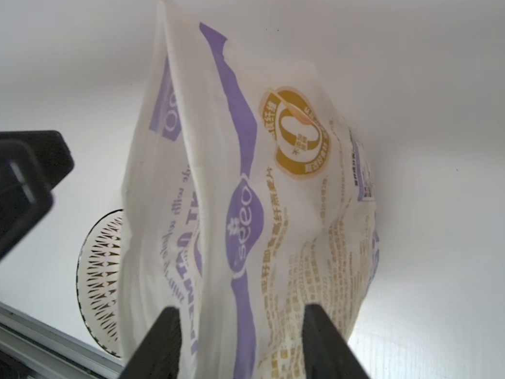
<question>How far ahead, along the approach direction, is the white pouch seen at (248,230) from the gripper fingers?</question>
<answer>28 mm</answer>
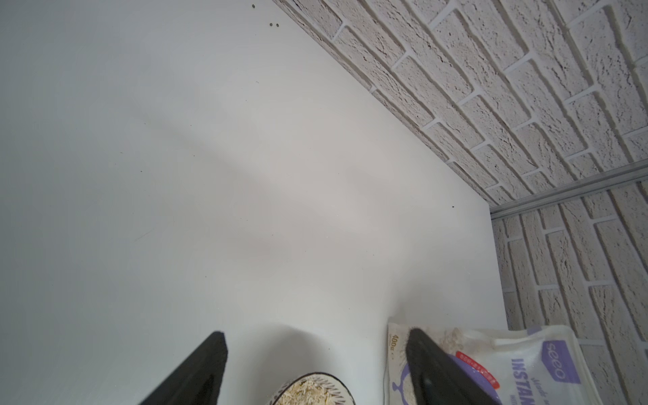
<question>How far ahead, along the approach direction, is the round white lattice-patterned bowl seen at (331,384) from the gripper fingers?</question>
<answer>66 mm</answer>
